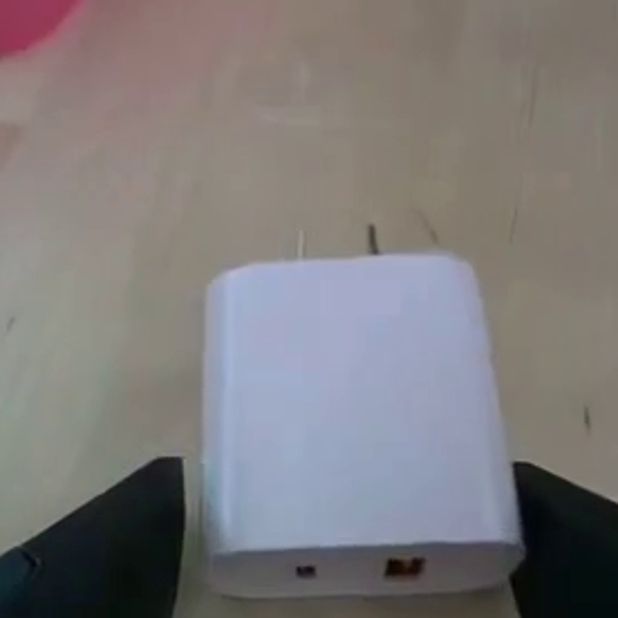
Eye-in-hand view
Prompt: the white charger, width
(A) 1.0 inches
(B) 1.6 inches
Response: (B) 1.6 inches

